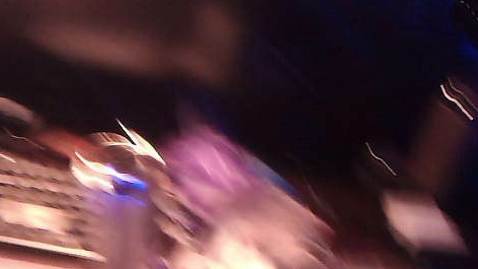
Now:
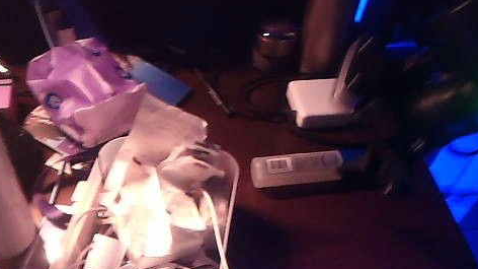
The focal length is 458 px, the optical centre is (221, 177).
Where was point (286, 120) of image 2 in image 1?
[389, 237]
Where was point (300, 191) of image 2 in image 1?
out of view
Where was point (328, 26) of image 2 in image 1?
[442, 159]
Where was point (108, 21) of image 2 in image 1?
[236, 125]
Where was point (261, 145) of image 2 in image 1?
[362, 256]
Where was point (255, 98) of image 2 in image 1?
[360, 212]
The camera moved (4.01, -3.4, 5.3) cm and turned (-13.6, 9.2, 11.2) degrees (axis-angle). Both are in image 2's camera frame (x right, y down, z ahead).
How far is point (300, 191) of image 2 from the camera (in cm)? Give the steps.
In image 1: out of view, so can't triangulate
Depth by eye ≈ 58.7 cm
